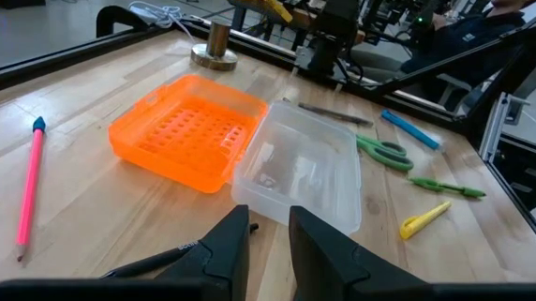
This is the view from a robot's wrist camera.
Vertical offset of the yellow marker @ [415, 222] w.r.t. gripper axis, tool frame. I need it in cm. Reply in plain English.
To line the gripper up with the yellow marker @ [415, 222] in its own frame, it must move 13 cm down.
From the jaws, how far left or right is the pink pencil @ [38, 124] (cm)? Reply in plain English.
Measured sideways from the fingers, the position of the pink pencil is 23 cm to the left.
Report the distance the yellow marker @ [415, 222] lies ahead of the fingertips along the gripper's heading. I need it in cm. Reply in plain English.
For the fingertips to be even with the yellow marker @ [415, 222], the arm must advance 22 cm.
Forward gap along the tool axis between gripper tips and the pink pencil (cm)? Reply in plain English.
Measured along the approach axis, the fingertips are short of the pink pencil by 22 cm.
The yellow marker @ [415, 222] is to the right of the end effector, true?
Yes.
